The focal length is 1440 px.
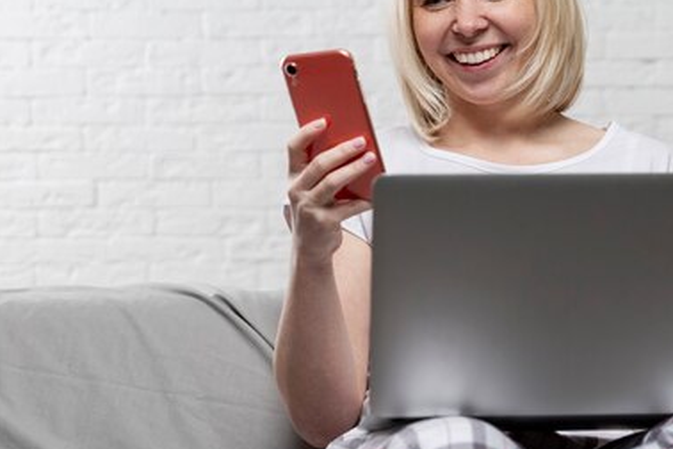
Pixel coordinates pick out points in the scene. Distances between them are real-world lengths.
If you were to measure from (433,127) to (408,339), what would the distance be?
0.64 m

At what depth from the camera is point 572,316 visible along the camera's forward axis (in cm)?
138

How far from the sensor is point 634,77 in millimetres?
3498

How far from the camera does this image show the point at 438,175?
1.34 meters

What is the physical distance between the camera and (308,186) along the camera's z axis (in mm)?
1521

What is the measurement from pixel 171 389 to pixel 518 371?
2.41ft

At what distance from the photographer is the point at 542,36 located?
194 centimetres

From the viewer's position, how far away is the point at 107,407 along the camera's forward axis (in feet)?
6.49

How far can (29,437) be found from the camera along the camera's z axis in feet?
6.34

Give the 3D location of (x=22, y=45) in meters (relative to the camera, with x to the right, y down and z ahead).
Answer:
(-0.78, -0.44, 3.58)

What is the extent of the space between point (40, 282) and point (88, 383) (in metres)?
1.63

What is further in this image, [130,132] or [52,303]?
[130,132]

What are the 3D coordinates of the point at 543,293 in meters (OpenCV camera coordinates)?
(0.20, 0.07, 1.37)

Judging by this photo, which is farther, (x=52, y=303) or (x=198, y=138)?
(x=198, y=138)

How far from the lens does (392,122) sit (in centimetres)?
351

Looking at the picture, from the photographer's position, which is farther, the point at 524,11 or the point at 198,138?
the point at 198,138

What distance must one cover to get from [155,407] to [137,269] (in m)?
1.62

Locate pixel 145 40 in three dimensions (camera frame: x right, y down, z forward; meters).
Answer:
(-0.47, -0.46, 3.55)

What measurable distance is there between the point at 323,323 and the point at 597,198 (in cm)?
43

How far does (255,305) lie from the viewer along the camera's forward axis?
211cm

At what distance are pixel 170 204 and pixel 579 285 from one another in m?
2.29

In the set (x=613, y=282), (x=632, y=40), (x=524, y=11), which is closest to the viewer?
(x=613, y=282)

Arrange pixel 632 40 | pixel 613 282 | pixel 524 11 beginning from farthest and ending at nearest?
pixel 632 40
pixel 524 11
pixel 613 282
